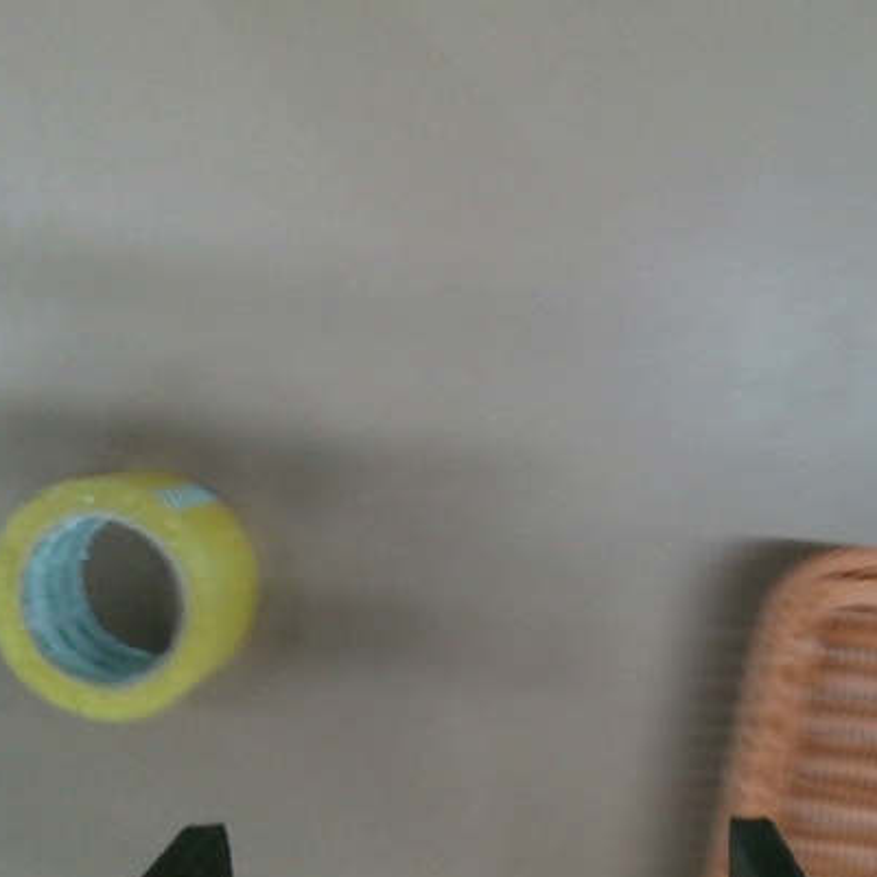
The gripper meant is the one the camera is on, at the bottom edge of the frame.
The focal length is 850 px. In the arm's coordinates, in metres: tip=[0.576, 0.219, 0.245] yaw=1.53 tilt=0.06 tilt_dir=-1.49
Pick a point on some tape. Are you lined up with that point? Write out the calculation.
Tape: at (57, 646)
Spot straight below the gripper: (541, 590)
Gap right in the image ≈ -0.219 m
Gap up in the image ≈ -0.018 m
Image right, in the arm's axes = (cos(yaw), sin(yaw)) = (cos(1.53), sin(1.53)) = (0.041, 0.999)
Image up, in the arm's axes = (-sin(yaw), cos(yaw)) = (-0.999, 0.041)
Move = gap right * image right + gap up * image up = -0.219 * (0.041, 0.999) + (-0.018) * (-0.999, 0.041) = (0.009, -0.220) m
New position = tip + move = (0.576, 0.219) + (0.009, -0.220) = (0.585, -0.001) m
Length of the move = sqrt(0.009^2 + (-0.220)^2) = 0.220 m
Lined up (within 0.02 m)? 0.220 >= 0.02, so no
